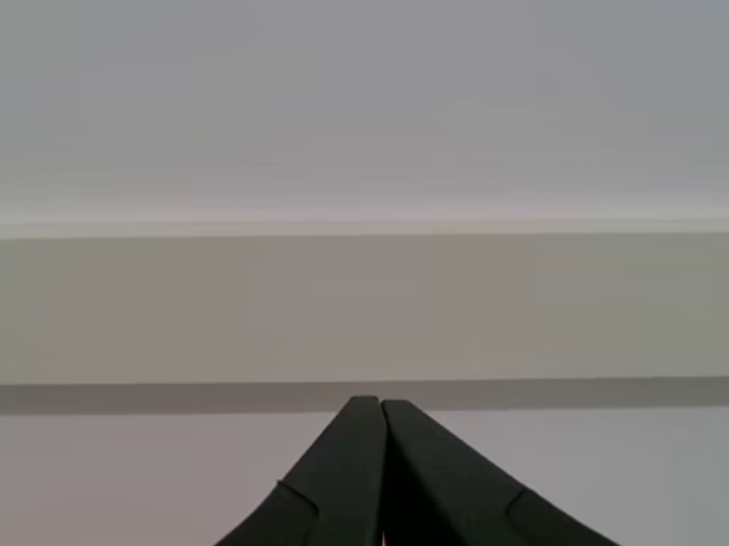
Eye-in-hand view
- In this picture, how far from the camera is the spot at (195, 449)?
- 45.8 cm
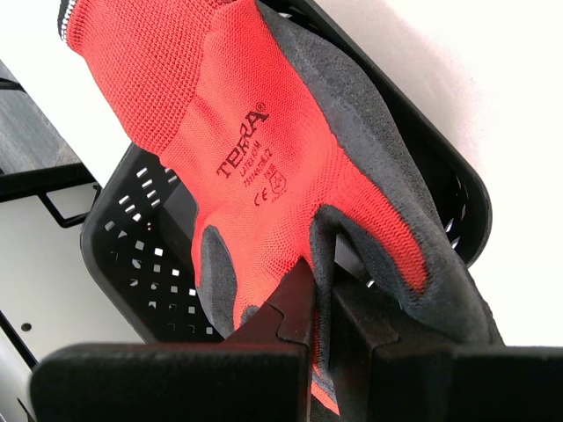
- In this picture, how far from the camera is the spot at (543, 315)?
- 17.3 cm
